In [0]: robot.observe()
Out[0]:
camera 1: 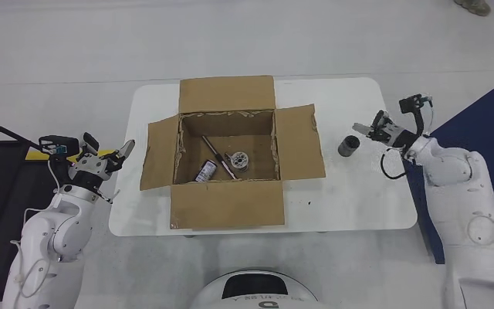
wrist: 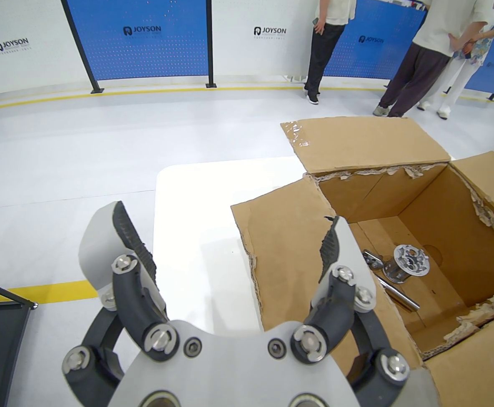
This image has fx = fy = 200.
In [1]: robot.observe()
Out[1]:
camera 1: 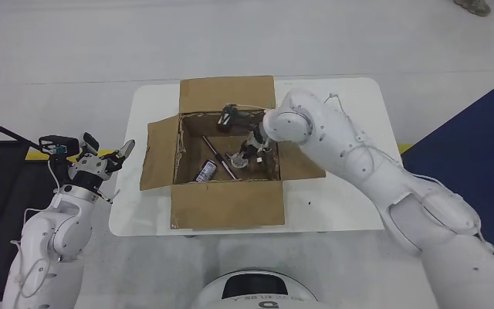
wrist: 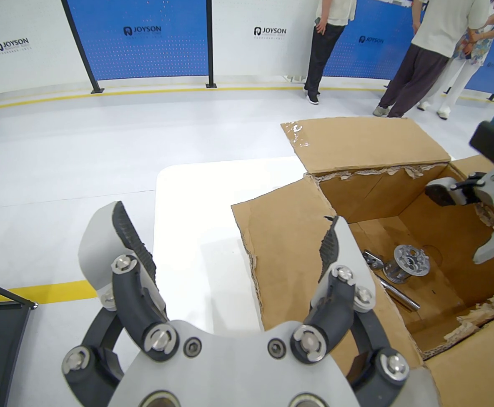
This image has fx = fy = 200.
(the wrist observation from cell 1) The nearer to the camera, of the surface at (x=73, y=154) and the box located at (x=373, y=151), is the box located at (x=373, y=151).
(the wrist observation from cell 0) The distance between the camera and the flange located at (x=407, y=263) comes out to 337 mm.
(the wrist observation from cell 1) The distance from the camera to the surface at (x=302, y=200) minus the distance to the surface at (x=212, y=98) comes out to -2183 mm.
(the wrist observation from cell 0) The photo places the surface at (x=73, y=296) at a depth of 877 mm.
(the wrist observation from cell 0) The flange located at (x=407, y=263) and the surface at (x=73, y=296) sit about 1298 mm from each other.
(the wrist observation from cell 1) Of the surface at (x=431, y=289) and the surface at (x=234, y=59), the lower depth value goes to the surface at (x=431, y=289).
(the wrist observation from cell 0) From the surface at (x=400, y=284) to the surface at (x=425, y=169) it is 211 mm.
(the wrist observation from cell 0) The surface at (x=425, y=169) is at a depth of 359 mm.
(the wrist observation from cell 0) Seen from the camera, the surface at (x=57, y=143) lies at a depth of 1608 mm.
